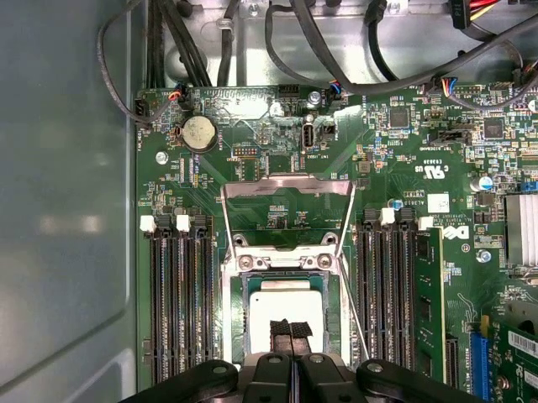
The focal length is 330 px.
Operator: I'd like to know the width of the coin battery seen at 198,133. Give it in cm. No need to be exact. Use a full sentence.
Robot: The real-world width of the coin battery seen at 198,133 is close to 2 cm.
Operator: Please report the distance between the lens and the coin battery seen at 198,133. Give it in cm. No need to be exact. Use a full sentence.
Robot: The coin battery seen at 198,133 lies at roughly 20 cm from the camera.
